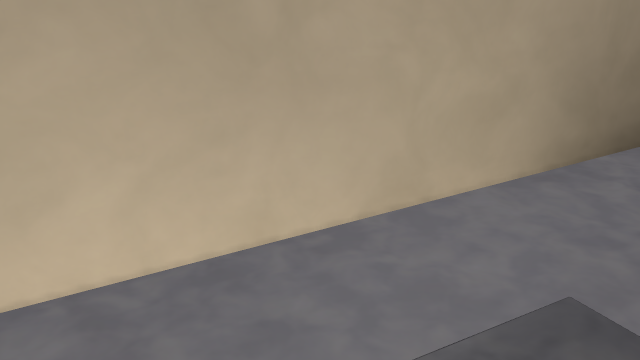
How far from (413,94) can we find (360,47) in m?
0.305

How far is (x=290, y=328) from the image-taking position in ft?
1.637

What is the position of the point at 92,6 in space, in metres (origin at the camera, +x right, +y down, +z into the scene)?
(-0.613, -0.467, 1.559)

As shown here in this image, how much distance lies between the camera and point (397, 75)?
6.919ft

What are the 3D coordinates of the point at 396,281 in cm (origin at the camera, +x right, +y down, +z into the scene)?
(7.5, 9.9, 56.6)

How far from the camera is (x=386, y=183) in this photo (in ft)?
7.359

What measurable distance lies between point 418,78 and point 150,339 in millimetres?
1820

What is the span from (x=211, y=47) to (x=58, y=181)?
1.939 ft

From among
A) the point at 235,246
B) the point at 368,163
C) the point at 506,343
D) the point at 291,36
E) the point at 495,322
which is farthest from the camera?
the point at 368,163

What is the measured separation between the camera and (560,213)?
2.307 feet

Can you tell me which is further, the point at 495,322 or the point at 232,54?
the point at 232,54

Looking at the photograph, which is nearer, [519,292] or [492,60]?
[519,292]

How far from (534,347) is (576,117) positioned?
2.671 m

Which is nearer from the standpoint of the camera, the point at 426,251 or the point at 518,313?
the point at 518,313

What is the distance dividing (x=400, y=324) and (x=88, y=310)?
284 mm

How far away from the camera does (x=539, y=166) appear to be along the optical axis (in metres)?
2.645

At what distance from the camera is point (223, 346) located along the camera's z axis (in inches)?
18.81

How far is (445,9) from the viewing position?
2.120 meters

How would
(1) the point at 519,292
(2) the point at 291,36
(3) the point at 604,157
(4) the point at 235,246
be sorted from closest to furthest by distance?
(1) the point at 519,292
(3) the point at 604,157
(2) the point at 291,36
(4) the point at 235,246

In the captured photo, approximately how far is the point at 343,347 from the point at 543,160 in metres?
2.403

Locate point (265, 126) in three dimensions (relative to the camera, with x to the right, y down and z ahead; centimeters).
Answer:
(-18.1, -17.7, 191.8)

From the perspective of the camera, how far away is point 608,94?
2.721 m

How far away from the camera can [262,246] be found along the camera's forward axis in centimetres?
64.1
